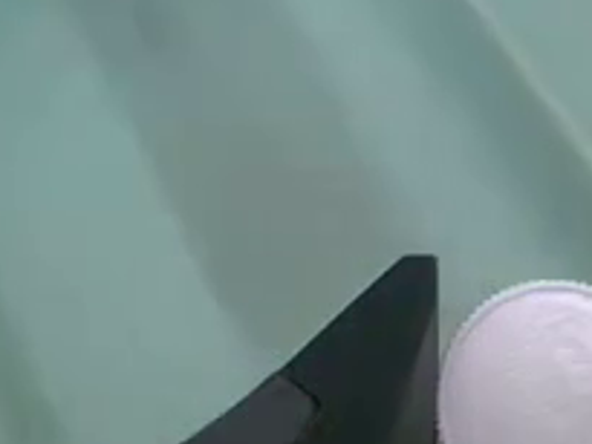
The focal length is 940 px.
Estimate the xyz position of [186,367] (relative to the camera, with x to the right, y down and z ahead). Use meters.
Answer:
(-0.019, 0.026, 0.176)

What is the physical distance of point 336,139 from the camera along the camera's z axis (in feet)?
0.610

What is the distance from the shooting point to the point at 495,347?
9.2 centimetres

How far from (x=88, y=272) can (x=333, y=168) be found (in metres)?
0.050

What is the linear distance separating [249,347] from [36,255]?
0.046 metres

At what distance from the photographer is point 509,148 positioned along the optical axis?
0.180 m

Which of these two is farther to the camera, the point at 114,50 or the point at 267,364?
the point at 114,50

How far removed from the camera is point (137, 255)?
185 mm

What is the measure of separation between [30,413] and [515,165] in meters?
0.100

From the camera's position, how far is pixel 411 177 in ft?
0.594

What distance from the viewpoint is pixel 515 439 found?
3.53 inches

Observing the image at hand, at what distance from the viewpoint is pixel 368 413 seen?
6.9 centimetres

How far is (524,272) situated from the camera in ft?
0.563

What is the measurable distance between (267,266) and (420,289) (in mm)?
88

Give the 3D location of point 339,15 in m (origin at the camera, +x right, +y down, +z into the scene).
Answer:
(0.010, -0.044, 0.195)

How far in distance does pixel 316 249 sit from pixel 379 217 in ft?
0.044

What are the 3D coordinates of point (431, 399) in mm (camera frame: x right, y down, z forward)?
(14, 17, 92)

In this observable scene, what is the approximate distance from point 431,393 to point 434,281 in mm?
12

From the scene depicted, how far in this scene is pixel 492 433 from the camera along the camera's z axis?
0.090 metres
